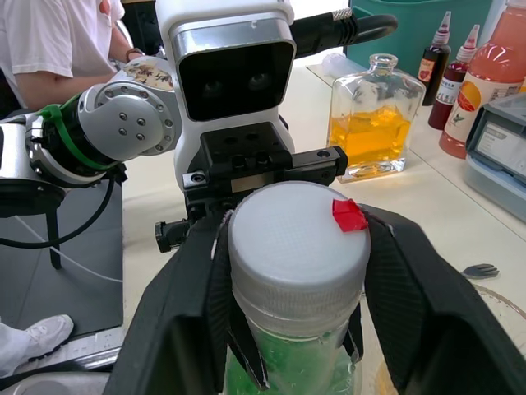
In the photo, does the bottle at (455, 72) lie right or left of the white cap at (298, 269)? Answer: right
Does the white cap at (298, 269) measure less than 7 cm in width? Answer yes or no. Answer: yes
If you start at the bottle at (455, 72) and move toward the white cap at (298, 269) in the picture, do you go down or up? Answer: down
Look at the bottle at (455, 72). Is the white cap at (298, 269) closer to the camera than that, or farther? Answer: closer
